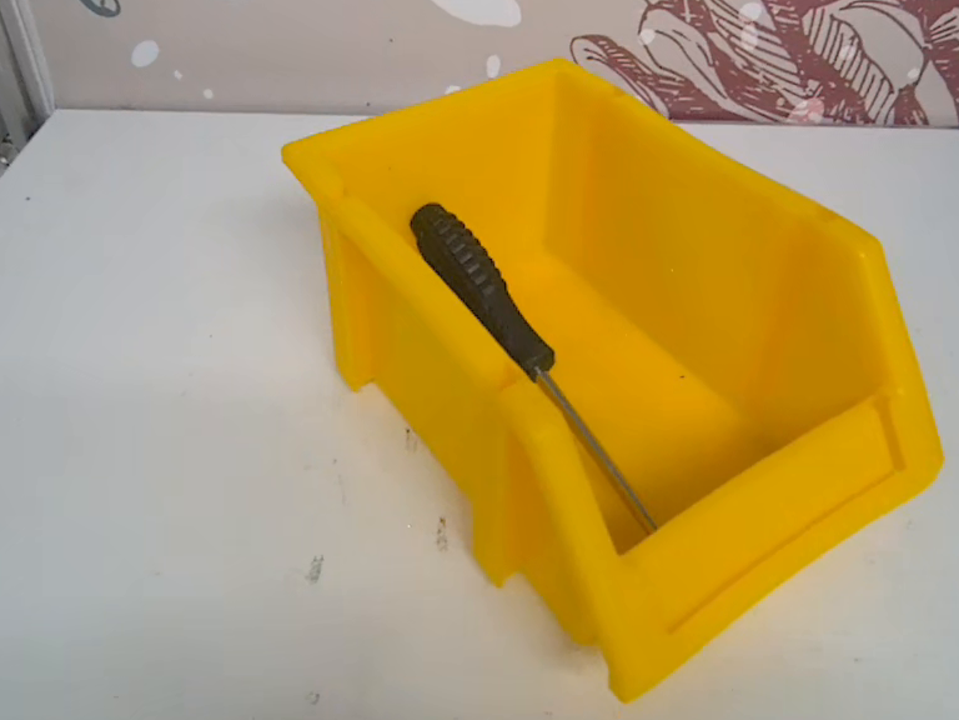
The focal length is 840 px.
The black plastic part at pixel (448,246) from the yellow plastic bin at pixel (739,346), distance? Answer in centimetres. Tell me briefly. ~10.4 cm
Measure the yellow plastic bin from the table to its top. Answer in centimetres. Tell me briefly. Its top is 7.8 cm up.
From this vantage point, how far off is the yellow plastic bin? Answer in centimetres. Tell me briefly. It's about 28.2 cm away.
